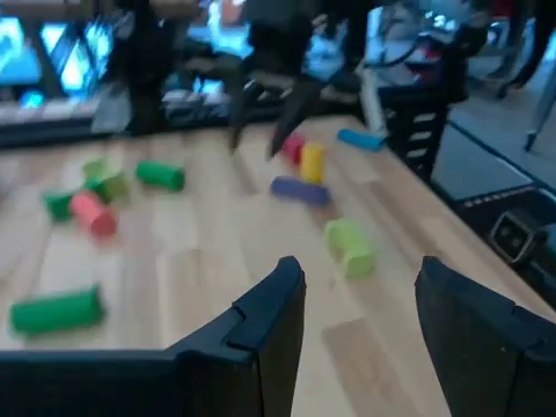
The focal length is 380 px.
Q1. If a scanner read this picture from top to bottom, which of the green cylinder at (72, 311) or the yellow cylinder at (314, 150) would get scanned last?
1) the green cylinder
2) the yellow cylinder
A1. 1

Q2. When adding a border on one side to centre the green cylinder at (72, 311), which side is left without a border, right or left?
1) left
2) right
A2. 2

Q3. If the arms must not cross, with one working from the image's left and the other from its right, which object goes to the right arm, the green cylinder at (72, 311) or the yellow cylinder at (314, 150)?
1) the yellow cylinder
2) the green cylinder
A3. 1

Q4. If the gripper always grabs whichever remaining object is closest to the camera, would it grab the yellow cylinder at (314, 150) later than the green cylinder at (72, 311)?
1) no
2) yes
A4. 2

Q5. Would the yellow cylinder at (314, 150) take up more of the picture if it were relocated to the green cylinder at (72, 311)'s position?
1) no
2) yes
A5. 2

